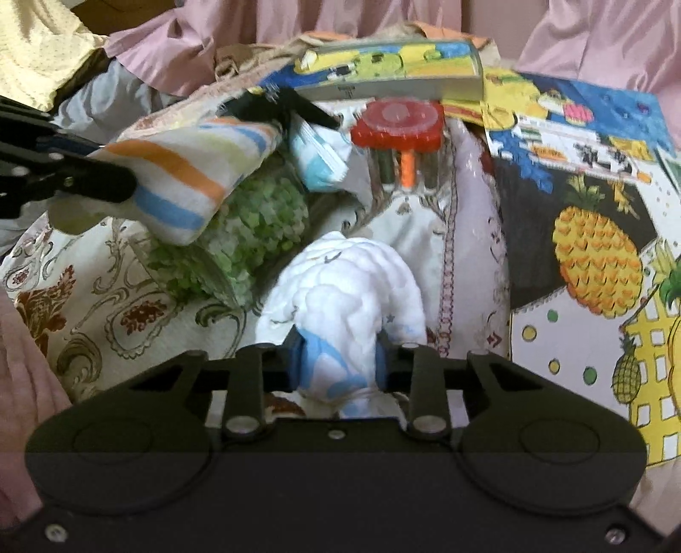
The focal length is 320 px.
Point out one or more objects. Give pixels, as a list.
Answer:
- patterned bedspread [84,297]
- green textured cloth [251,226]

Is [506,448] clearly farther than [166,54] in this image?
No

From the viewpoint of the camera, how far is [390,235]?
273 millimetres

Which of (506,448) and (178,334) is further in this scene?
(178,334)

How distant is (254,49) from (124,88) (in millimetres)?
422

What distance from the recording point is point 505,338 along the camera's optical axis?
0.658 ft

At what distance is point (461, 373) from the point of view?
8.5cm

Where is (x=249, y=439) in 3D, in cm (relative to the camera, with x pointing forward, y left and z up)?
(5.3, 1.8, -3.2)

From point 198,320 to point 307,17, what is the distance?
90.0cm

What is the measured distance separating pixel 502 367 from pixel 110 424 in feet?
0.324

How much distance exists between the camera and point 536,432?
0.048 meters

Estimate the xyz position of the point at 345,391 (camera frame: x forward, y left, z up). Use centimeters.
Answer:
(10.9, 0.0, -4.3)

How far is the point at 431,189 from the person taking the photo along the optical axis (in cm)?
30.3

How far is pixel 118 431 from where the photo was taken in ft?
0.154

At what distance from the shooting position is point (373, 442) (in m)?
0.054

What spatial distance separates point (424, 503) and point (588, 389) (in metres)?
0.206

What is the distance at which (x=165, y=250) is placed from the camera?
23.7cm
